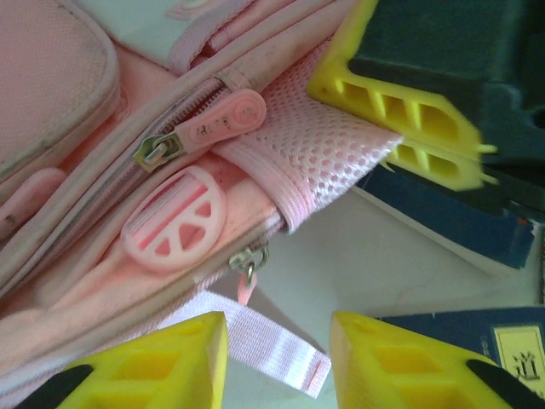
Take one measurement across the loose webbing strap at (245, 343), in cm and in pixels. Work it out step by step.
True span ≈ 3.1 cm
Edges: (238, 361), (259, 313)
Apparent span = √((259 - 238)² + (361 - 313)²) = 52 px
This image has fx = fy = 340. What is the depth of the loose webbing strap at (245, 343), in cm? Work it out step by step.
Distance = focal length × true span / apparent span = 340 × 3.1 / 52 = 20.3 cm
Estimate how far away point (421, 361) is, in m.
0.069
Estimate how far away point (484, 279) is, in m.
0.247
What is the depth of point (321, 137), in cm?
10.4
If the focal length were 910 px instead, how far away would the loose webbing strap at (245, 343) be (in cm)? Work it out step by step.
Distance = focal length × true span / apparent span = 910 × 3.1 / 52 = 54.2 cm
